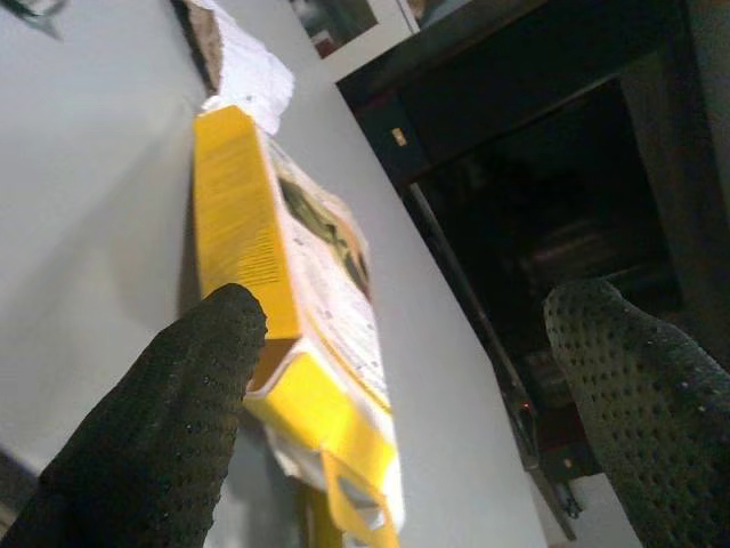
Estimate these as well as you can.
the spot at x=317, y=222 further from lens than the spot at x=624, y=409 yes
I'd like the distance from the camera to the spot at x=260, y=266. Use cm. Leave out the unit. 15.8
How far away from the viewer does the spot at x=584, y=379 sit (cm)? Leave out the unit. 8.4
Depth of the spot at x=110, y=113 minus depth of the spot at x=66, y=217 (cm)? Leave out the unit. 3.7
Find the distance between the spot at x=297, y=507 and the camera. Use cm. Leave out the unit. 18.1
Say how far the spot at x=297, y=507 is from the spot at x=110, y=113. Use cm. Leave out the unit. 16.7
Can you estimate how far the spot at x=66, y=217 is from the spot at x=317, y=222 (cm)? Leave out the unit. 9.8
